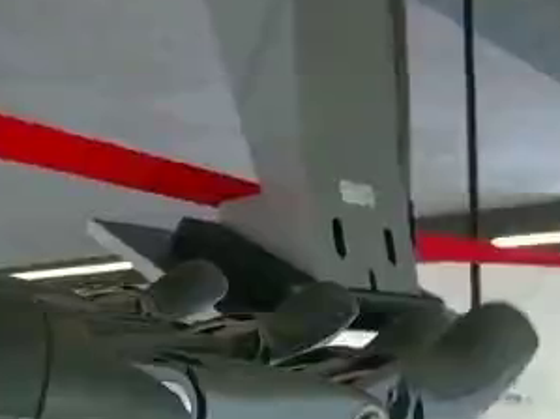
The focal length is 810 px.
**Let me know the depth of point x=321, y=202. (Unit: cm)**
Roughly 97.9 cm.

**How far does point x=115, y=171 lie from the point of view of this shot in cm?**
Roughly 102.4 cm.

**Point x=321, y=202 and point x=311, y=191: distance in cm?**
Roughly 1.8 cm.

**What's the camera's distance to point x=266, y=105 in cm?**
Roughly 103.1 cm.

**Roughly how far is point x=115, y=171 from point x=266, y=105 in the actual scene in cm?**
Roughly 20.9 cm.

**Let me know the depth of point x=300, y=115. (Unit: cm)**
Roughly 99.4 cm.

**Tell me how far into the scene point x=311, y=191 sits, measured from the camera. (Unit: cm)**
Roughly 97.4 cm.

